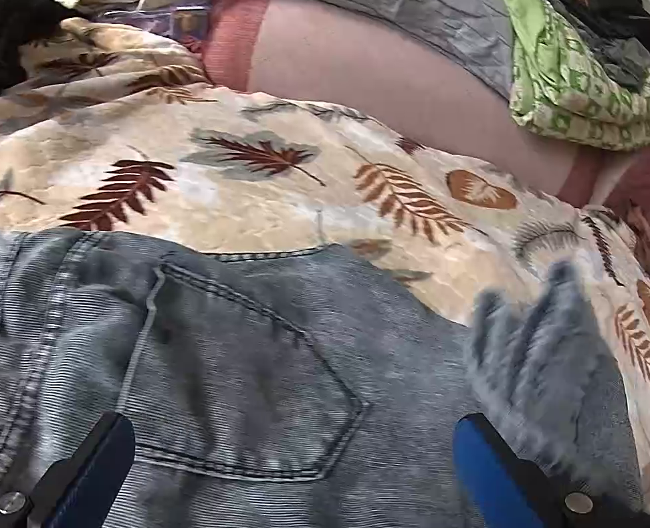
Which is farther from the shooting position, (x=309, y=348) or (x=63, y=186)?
(x=63, y=186)

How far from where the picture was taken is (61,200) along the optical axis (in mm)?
278

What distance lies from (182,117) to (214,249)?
9.84 inches

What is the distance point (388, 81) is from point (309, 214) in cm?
38.8

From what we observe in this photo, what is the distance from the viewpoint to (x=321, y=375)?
22.5cm

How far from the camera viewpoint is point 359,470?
7.36 inches

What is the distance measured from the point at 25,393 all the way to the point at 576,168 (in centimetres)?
88.6

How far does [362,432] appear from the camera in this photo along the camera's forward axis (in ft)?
0.67

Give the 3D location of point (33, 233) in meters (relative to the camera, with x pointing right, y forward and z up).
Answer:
(-0.163, 0.188, 0.021)

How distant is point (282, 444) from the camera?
0.590 ft

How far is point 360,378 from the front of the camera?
0.23 m

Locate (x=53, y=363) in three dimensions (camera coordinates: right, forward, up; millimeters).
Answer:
(-119, 148, -42)

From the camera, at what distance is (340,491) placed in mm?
173

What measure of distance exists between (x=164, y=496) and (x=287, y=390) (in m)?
0.09

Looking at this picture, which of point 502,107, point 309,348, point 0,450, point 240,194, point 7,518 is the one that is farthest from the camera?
point 502,107

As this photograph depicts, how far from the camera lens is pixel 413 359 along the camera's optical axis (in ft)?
0.86

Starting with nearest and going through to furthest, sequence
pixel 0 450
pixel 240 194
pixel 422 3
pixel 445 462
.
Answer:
pixel 0 450 < pixel 445 462 < pixel 240 194 < pixel 422 3

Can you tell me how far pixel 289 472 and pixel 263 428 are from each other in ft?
0.08

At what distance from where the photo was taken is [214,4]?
584 mm

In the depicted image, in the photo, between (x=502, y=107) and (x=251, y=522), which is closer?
(x=251, y=522)

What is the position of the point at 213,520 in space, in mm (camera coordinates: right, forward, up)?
(-42, 133, -100)

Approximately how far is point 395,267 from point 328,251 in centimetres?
7.9

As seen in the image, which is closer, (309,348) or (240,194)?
(309,348)
